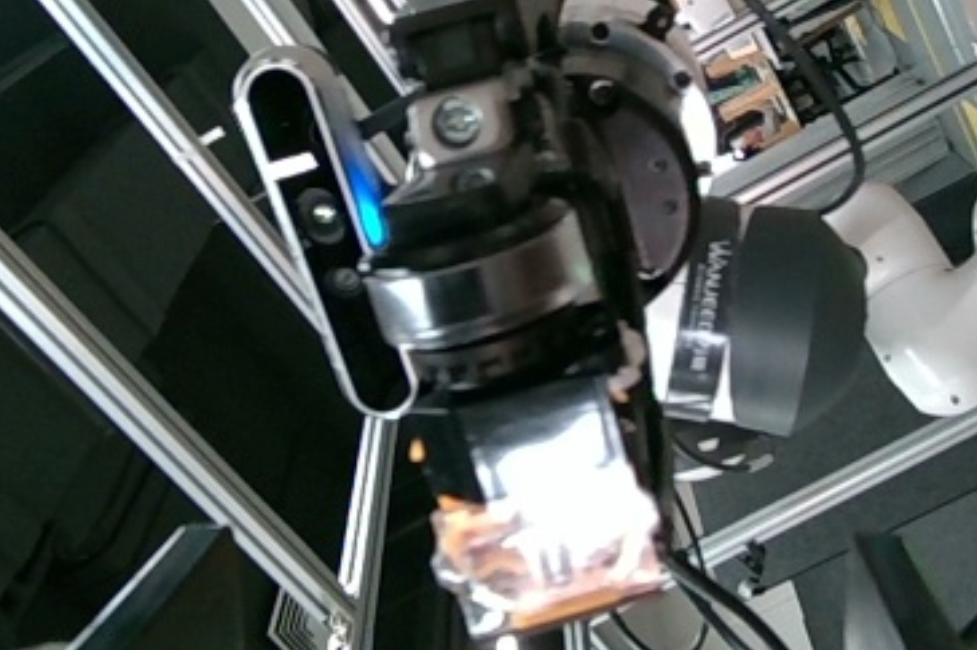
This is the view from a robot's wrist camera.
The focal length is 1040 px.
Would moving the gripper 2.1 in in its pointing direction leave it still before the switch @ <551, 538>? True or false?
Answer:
true
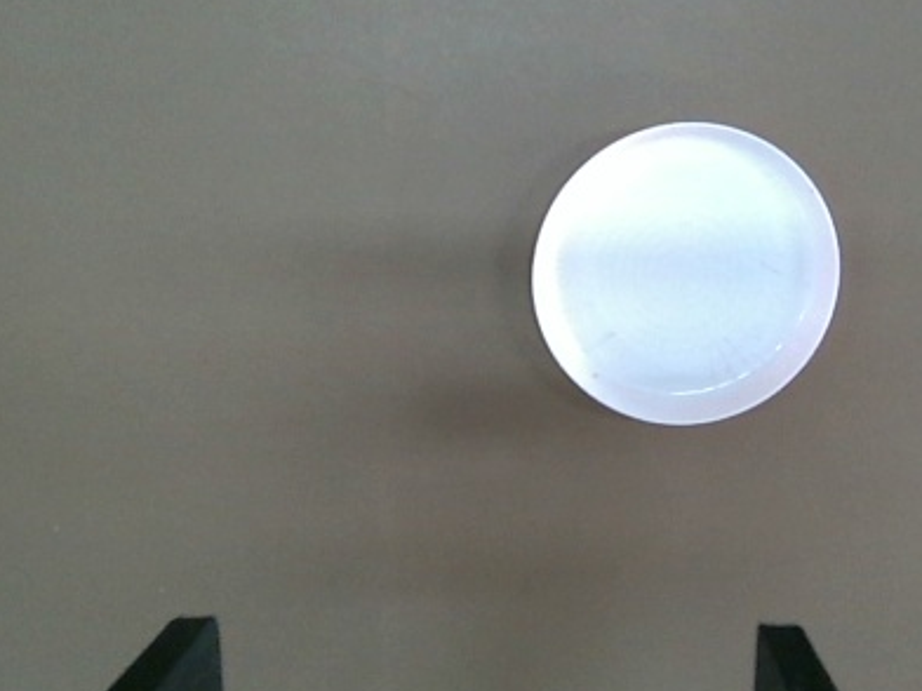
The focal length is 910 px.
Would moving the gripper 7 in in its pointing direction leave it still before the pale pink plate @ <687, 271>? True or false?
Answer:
true
